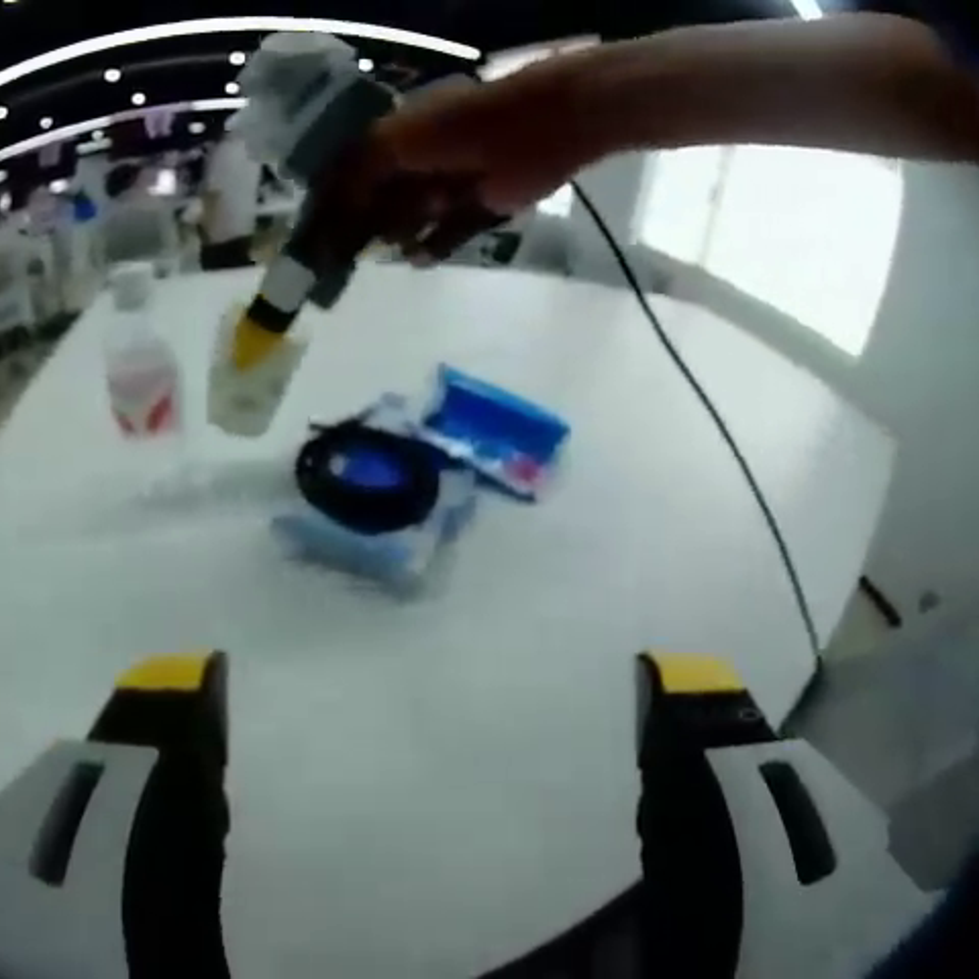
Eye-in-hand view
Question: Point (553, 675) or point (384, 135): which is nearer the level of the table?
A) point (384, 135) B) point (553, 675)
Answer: B

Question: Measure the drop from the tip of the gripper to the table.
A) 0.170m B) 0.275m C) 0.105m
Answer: C

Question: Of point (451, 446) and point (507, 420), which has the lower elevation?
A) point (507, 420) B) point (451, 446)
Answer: B

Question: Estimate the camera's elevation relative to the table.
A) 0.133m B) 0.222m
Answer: B

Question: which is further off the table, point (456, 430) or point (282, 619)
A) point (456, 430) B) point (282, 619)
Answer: A

